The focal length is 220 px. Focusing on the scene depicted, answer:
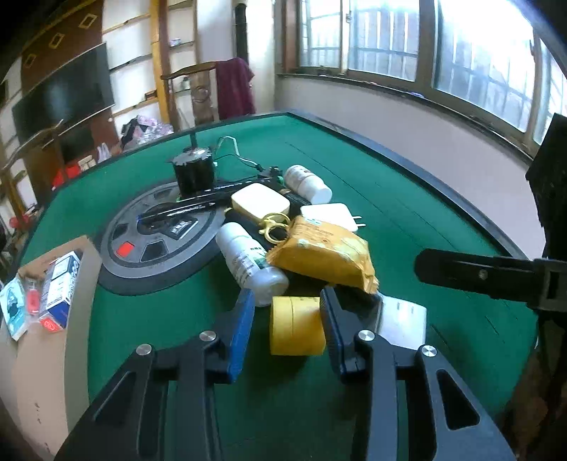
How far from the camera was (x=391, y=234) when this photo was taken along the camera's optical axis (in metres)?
0.225

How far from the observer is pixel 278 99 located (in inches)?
66.00

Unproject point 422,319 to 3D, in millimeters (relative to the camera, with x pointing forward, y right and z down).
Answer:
(103, 82, 47)

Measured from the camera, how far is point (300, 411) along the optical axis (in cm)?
11.1

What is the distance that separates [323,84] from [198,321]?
160.8 cm

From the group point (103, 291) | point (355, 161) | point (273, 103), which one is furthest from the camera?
point (273, 103)

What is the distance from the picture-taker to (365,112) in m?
1.063

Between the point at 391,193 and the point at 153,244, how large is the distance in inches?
12.64

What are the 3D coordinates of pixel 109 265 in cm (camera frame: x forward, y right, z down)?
(19.2, -20.4, 3.0)

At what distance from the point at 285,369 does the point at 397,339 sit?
7.9 cm

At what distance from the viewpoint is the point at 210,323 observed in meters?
0.157

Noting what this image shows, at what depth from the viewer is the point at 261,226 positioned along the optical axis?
21.3 cm

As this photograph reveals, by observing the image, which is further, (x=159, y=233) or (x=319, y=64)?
(x=319, y=64)

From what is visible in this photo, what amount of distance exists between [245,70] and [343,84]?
2.063 feet

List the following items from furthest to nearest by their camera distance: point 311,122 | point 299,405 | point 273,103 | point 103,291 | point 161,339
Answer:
point 273,103 > point 311,122 > point 103,291 > point 161,339 > point 299,405

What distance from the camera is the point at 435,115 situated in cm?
70.6

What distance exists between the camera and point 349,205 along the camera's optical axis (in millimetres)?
263

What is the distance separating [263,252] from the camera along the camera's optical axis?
0.171 m

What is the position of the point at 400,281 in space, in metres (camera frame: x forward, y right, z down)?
(0.181, 0.109, 0.039)

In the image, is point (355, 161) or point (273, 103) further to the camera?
point (273, 103)

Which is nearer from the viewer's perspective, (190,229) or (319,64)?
(190,229)

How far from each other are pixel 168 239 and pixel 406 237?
27.2cm

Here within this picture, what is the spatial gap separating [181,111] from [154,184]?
1.819 meters
